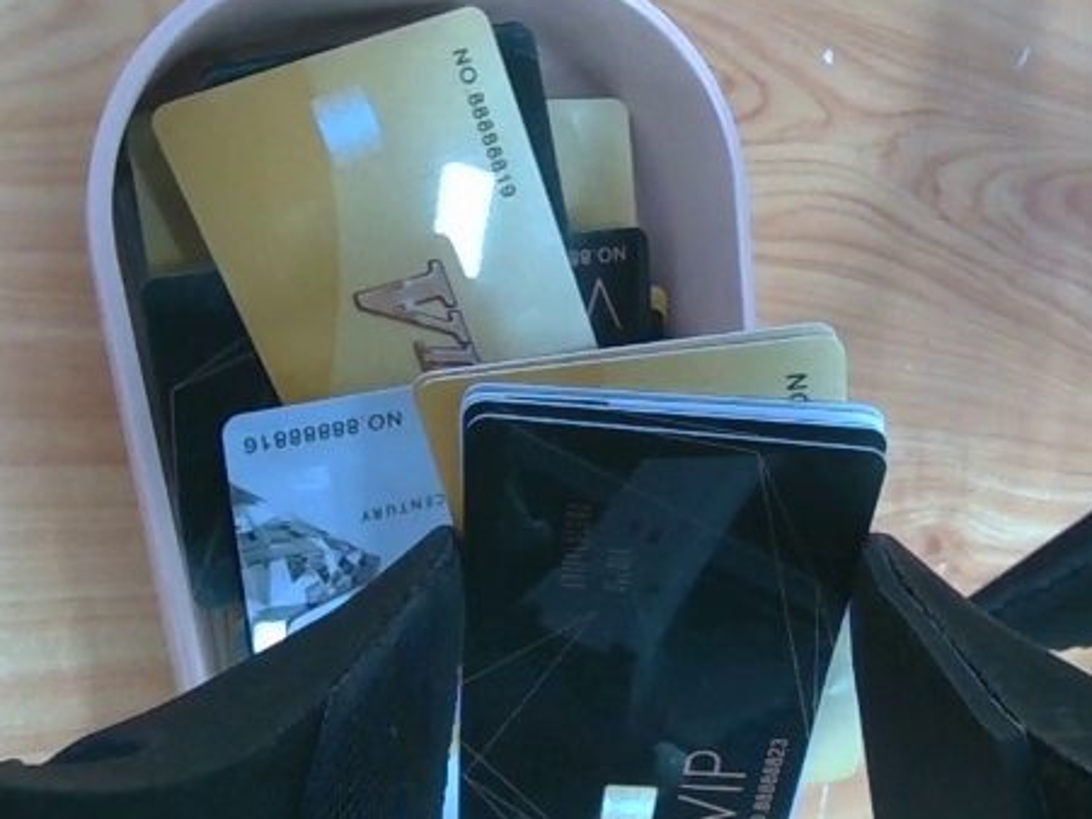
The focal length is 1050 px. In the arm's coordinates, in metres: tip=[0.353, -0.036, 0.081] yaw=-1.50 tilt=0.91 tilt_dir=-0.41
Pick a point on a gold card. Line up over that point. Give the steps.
Gold card: at (354, 165)
Going straight down, the gripper lands at: (672, 535)
Gap right in the image ~ -0.034 m
Gap up in the image ~ 0.054 m
Image right, in the arm's axes = (cos(yaw), sin(yaw)) = (cos(-1.50), sin(-1.50)) = (0.071, -0.997)
Image up, in the arm's axes = (-sin(yaw), cos(yaw)) = (0.997, 0.071)
Move = gap right * image right + gap up * image up = -0.034 * (0.071, -0.997) + 0.054 * (0.997, 0.071) = (0.051, 0.038) m
Target = tip + move = (0.353, -0.036) + (0.051, 0.038) = (0.404, 0.002) m
Distance to move = sqrt(0.051**2 + 0.038**2) = 0.064 m
Lined up already (within 0.02 m)? 0.064 >= 0.02, so no
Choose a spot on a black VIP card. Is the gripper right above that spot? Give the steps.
Black VIP card: at (669, 522)
Going straight down, the gripper lands at: (672, 535)
Gap right in the image ~ -0.006 m
Gap up in the image ~ 0.004 m
Image right, in the arm's axes = (cos(yaw), sin(yaw)) = (cos(-1.50), sin(-1.50)) = (0.071, -0.997)
Image up, in the arm's axes = (-sin(yaw), cos(yaw)) = (0.997, 0.071)
Move = gap right * image right + gap up * image up = -0.006 * (0.071, -0.997) + 0.004 * (0.997, 0.071) = (0.004, 0.006) m
Target = tip + move = (0.353, -0.036) + (0.004, 0.006) = (0.357, -0.030) m
Distance to move = sqrt(0.004**2 + 0.006**2) = 0.007 m
Lined up (within 0.02 m)? 0.007 < 0.02, so yes
